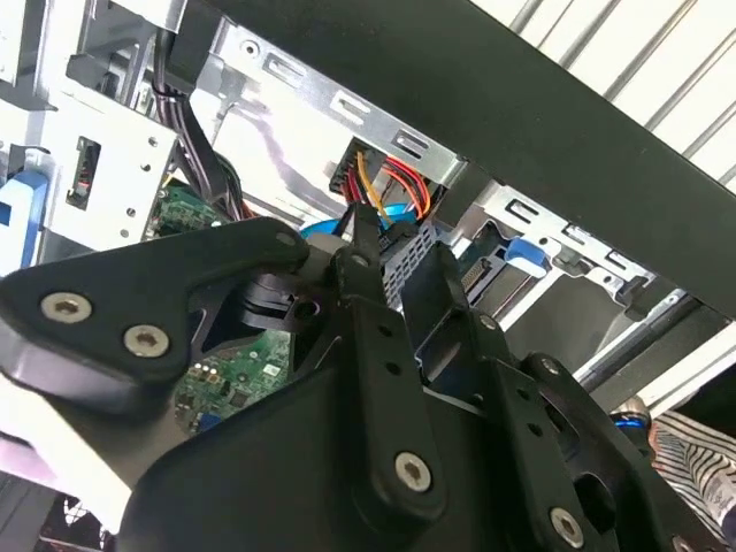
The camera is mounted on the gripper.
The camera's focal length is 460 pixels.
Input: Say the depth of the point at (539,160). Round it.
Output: Roughly 14 cm
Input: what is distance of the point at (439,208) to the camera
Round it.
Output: Roughly 16 cm
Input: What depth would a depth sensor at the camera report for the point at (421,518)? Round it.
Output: Roughly 6 cm
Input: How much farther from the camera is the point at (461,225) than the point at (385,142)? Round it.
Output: Roughly 5 cm
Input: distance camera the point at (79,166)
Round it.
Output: Roughly 16 cm
